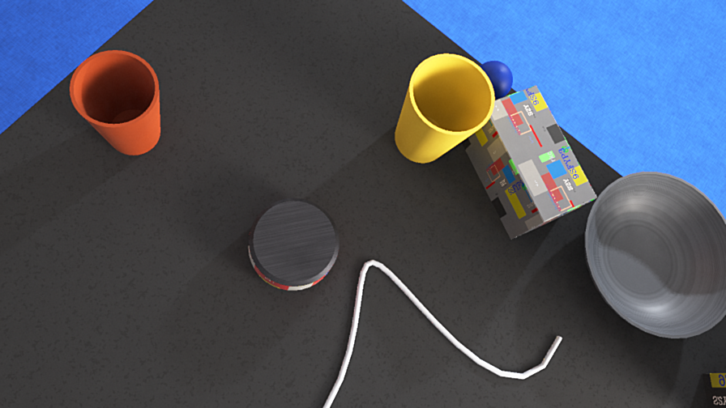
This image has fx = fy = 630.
(1) How much distance separates the camera from the spot at pixel [317, 136]? No need to be exact.
Solution: 655 millimetres, roughly.
(2) How much distance separates the camera from the can at pixel [293, 244]? No need to be exact.
Solution: 584 millimetres, roughly.
(3) How much distance separates the camera from the spot at pixel [441, 115]? No need to be exact.
Solution: 667 millimetres, roughly.
